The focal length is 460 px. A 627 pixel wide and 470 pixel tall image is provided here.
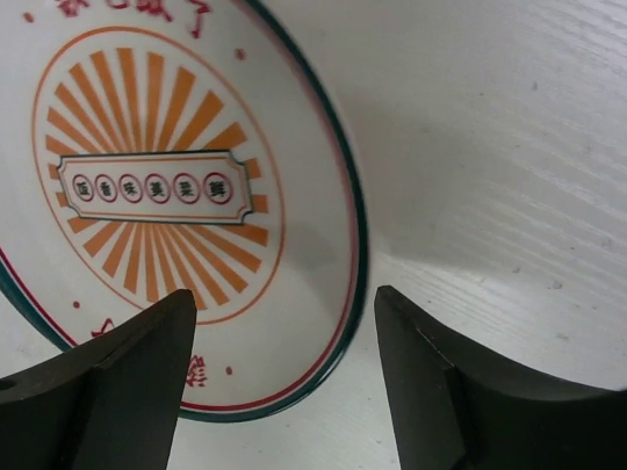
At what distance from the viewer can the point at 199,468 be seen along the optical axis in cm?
25.6

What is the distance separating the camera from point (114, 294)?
0.205m

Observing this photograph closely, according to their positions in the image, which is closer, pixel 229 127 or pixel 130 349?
pixel 130 349

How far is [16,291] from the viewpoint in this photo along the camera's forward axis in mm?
204

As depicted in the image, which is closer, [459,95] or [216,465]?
[459,95]

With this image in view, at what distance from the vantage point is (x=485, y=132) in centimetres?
14.0

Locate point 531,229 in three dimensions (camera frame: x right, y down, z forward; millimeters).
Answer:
(69, -2, 147)

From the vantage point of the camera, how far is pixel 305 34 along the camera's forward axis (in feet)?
0.473

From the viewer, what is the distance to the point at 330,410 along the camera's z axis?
0.671 ft

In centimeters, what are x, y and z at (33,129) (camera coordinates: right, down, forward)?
(-11.3, -4.2, 18.0)

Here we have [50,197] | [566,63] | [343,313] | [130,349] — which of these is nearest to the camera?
[130,349]

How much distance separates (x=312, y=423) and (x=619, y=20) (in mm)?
187

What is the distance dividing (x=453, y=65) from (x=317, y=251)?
73mm

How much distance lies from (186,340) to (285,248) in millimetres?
50

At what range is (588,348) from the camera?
15.6 centimetres

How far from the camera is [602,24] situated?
0.121m

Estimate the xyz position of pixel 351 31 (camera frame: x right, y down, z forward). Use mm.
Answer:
(11, -62, 140)

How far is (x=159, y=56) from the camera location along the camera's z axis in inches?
6.01

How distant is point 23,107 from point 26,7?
3.8 centimetres

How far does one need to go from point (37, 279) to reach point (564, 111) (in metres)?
0.217

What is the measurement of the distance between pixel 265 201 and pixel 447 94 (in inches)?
2.72

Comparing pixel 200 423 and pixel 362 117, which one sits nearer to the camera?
pixel 362 117

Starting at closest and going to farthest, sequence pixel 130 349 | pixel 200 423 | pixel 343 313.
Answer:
pixel 130 349, pixel 343 313, pixel 200 423
